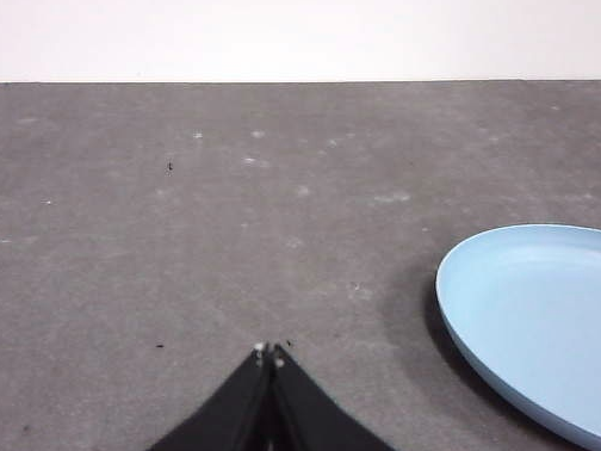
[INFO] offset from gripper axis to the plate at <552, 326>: Right by 168 mm, down by 82 mm.
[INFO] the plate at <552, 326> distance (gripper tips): 255 mm.
